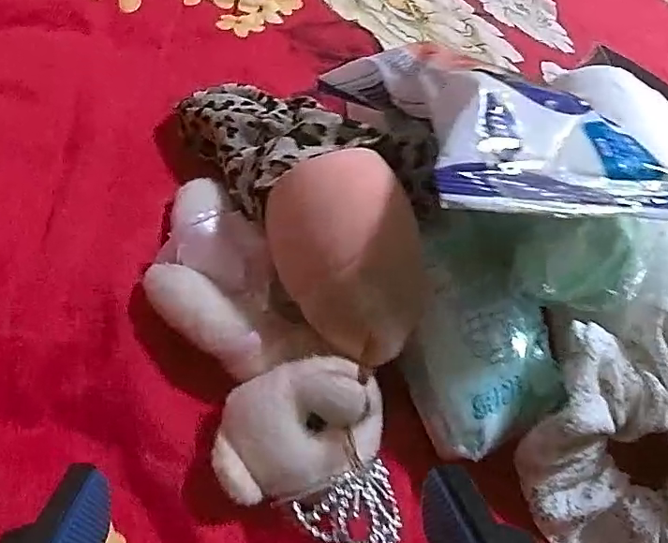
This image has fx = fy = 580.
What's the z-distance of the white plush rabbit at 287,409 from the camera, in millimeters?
It's 137 mm away.
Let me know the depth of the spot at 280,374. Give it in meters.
Its depth is about 0.141 m.
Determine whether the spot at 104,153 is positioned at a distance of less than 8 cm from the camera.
No
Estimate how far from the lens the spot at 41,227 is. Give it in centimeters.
The camera is 16.9 cm from the spot at 41,227.
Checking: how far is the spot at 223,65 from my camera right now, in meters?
0.251 m or so.
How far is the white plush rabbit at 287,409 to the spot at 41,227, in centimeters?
That's roughly 10.1 cm.
